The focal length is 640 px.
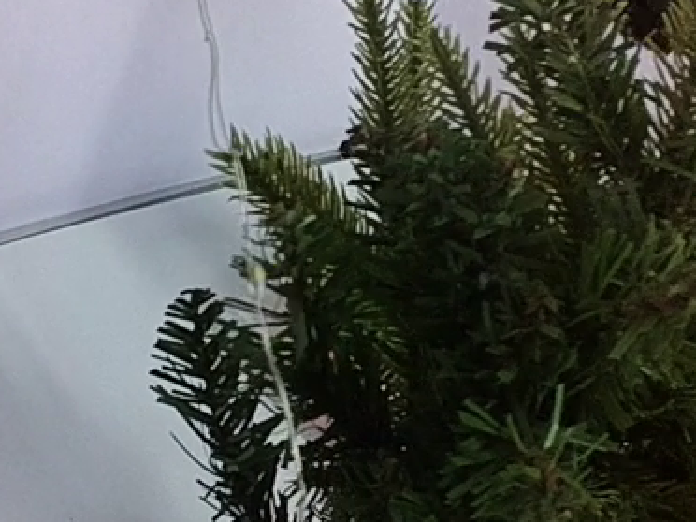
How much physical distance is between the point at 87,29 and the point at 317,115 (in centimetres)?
39.2

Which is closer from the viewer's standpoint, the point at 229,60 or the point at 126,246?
the point at 126,246

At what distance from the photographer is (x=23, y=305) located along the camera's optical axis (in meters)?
0.426

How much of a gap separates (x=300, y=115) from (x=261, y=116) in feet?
0.255

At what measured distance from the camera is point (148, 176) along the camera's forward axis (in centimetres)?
60.1

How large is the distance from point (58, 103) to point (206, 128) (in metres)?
0.193

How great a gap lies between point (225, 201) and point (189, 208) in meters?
0.049

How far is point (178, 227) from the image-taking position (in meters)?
0.578

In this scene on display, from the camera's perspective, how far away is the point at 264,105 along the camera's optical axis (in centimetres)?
67.4

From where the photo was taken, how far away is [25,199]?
484 millimetres

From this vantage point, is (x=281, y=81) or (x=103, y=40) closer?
(x=103, y=40)

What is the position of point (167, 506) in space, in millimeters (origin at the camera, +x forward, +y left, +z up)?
(371, 113, -155)

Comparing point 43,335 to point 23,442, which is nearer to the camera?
point 23,442

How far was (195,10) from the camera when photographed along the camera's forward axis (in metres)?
0.491

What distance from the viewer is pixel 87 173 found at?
0.528m

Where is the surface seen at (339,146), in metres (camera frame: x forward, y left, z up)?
(0.892, 0.011, 0.161)

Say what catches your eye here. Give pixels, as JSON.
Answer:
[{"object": "thin light wire", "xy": [275, 369]}]

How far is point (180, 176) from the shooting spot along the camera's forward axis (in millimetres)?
645
